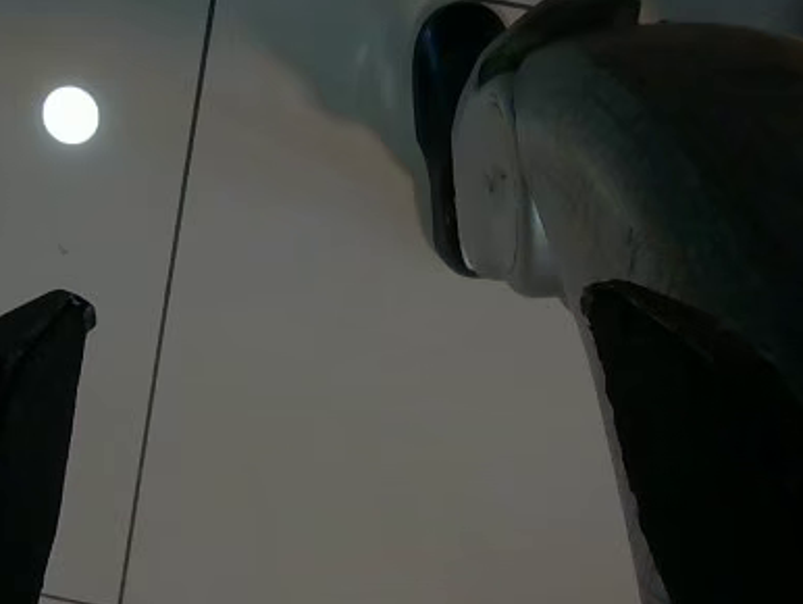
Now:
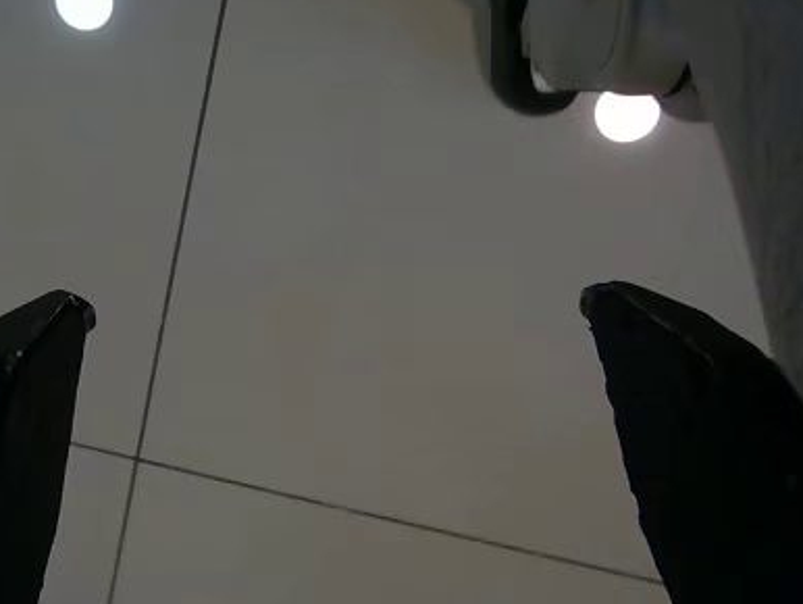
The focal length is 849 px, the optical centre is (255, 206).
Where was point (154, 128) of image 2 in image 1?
[125, 293]
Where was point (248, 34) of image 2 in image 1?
[209, 207]
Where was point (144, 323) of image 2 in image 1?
[122, 476]
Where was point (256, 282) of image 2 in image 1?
[228, 433]
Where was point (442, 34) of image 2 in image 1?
[387, 201]
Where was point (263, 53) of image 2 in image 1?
[223, 223]
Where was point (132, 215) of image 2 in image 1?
[106, 374]
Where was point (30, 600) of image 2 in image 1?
on the gripper
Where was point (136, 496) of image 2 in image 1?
out of view
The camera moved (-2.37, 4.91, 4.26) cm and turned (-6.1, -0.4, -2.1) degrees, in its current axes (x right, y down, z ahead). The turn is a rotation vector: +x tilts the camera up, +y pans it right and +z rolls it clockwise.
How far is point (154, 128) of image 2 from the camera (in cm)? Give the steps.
In image 1: (125, 293)
Lens distortion: small
Corrected for the turn = (125, 293) rotated by (6.1, 0.4, 2.1) degrees = (130, 198)
Disparity in y = 198 - 128 = 70 px
Pixels from centre = 198 - 206 = -8 px
Depth = (focal length * move down - pixels from centre * move ahead) / disparity = (849 * 4.91 - (-8) * 4.26) / 70 = (4168.59 - (-34.08)) / 70 = 4202.67 / 70 = 60.0 cm
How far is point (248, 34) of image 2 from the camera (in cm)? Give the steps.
In image 1: (209, 207)
Lens distortion: small
Corrected for the turn = (209, 207) rotated by (6.1, 0.4, 2.1) degrees = (216, 115)
Disparity in y = 115 - 34 = 81 px
Pixels from centre = 115 - 206 = -91 px
Depth = (focal length * move down - pixels from centre * move ahead) / disparity = (849 * 4.91 - (-91) * 4.26) / 81 = (4168.59 - (-387.66)) / 81 = 4556.25 / 81 = 56.2 cm
